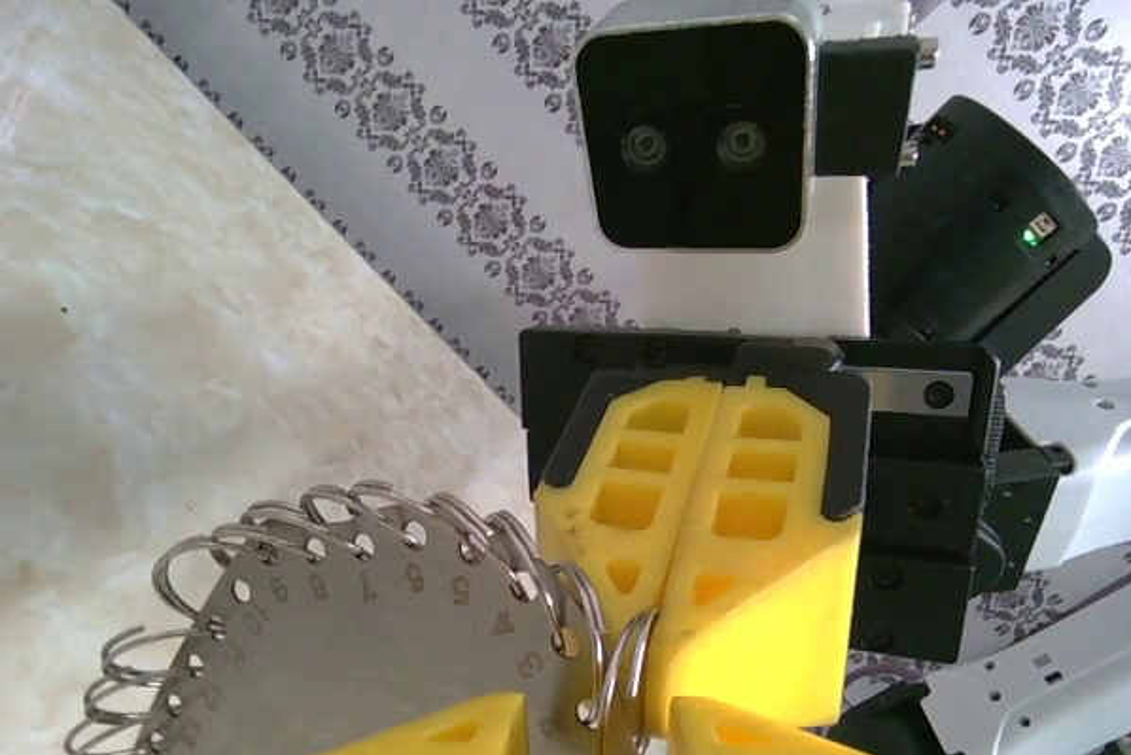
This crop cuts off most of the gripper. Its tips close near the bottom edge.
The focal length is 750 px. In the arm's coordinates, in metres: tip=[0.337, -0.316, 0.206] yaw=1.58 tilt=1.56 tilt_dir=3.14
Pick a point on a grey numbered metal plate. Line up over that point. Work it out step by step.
Grey numbered metal plate: at (343, 648)
Spot straight below the gripper: (599, 732)
Gap right in the image ≈ -0.023 m
Gap up in the image ≈ 0.023 m
Image right, in the arm's axes = (cos(yaw), sin(yaw)) = (cos(1.58), sin(1.58)) = (-0.009, 1.000)
Image up, in the arm's axes = (-sin(yaw), cos(yaw)) = (-1.000, -0.009)
Move = gap right × image right + gap up × image up = -0.023 × (-0.009, 1.000) + 0.023 × (-1.000, -0.009) = (-0.023, -0.023) m
Goal = tip + move = (0.337, -0.316) + (-0.023, -0.023) = (0.314, -0.339) m
Distance to move = √((-0.023)² + (-0.023)²) = 0.033 m
Already lined up (within 0.02 m)? 0.033 ≥ 0.02, so no
